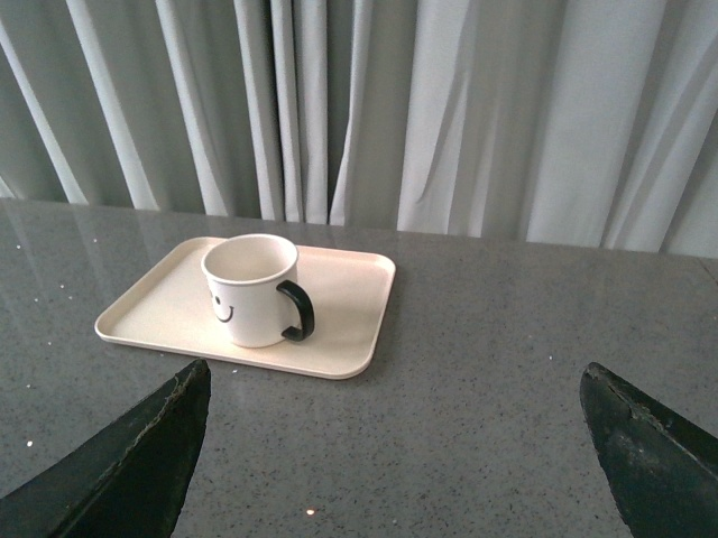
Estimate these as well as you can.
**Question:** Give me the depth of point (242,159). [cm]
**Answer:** 70.2 centimeters

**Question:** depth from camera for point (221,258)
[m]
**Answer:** 0.459 meters

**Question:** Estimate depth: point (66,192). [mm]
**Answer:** 782 millimeters

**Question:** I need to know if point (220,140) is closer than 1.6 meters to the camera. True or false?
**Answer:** True

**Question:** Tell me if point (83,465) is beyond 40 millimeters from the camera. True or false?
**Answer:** True

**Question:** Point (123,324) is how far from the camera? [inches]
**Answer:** 19.4 inches

